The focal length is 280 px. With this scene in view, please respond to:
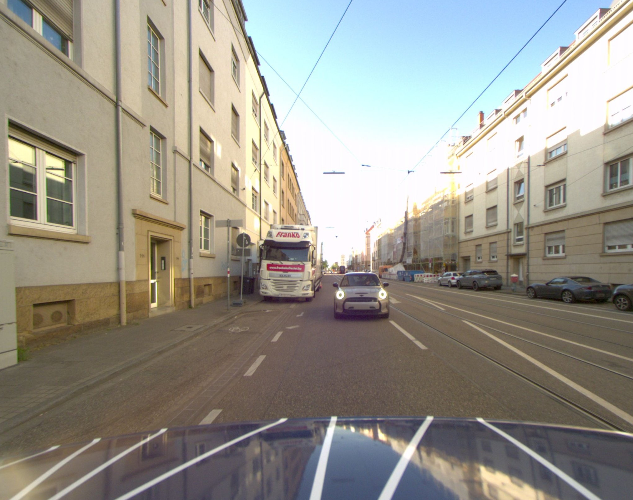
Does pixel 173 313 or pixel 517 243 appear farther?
pixel 517 243

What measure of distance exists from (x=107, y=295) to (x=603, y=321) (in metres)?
13.8

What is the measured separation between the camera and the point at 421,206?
3902 centimetres

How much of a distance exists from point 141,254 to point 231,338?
367 centimetres

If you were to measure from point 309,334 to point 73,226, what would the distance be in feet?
18.5

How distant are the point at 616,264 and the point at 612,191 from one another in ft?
12.8

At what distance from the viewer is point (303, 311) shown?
36.3ft

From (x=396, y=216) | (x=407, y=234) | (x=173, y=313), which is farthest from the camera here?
(x=396, y=216)

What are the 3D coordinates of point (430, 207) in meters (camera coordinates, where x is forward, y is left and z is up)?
(36.02, -14.65, 5.36)

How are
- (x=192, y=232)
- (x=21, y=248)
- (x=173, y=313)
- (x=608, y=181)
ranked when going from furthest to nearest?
1. (x=608, y=181)
2. (x=192, y=232)
3. (x=173, y=313)
4. (x=21, y=248)

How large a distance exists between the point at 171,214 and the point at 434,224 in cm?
3119

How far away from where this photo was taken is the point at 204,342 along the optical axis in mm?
6570

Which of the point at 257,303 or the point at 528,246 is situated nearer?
the point at 257,303

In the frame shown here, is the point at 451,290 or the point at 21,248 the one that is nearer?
the point at 21,248

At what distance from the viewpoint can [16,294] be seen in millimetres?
4909

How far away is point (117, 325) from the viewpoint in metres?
7.03

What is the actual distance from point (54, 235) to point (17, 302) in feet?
5.24

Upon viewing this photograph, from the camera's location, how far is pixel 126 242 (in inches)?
302

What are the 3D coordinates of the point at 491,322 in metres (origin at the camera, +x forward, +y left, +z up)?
(7.94, -5.23, -2.16)

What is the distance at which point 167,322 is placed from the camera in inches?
331

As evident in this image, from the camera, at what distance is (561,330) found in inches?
272

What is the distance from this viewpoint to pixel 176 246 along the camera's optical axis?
1003cm

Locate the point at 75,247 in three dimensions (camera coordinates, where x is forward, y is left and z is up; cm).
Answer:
(612, 486, 2)
